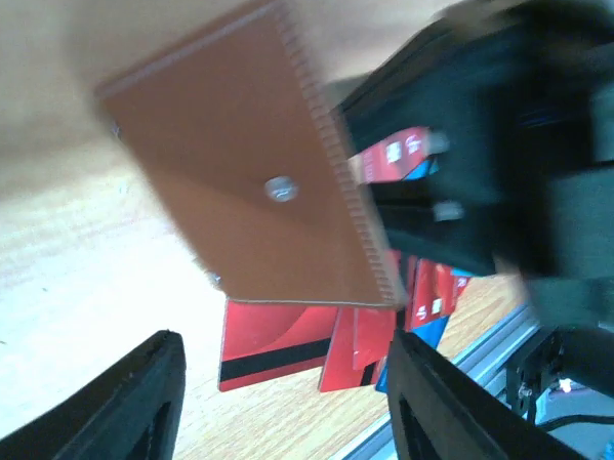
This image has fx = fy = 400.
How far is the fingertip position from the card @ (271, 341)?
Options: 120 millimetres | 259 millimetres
120 millimetres
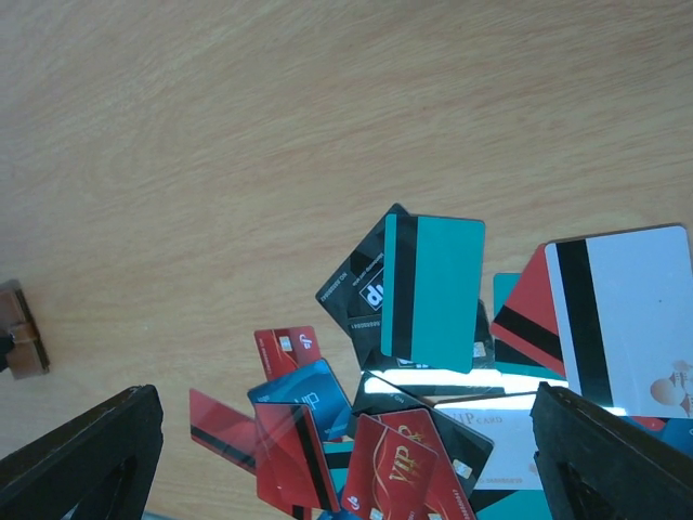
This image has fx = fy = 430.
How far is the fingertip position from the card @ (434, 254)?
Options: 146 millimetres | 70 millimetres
146 millimetres
